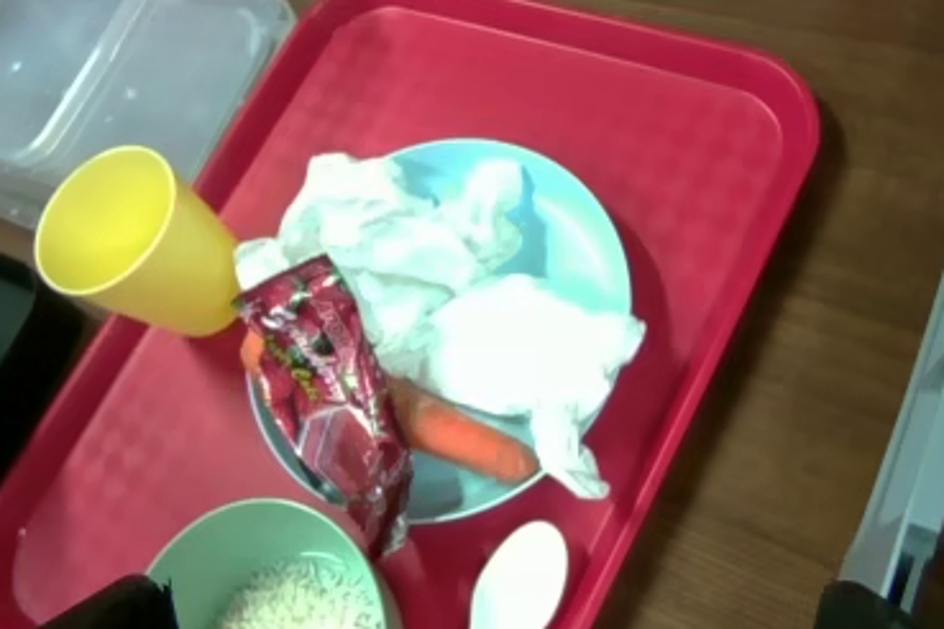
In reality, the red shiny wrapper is 0.049 m wide.
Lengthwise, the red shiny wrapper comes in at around 0.121 m.
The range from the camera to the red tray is 0.398 m.
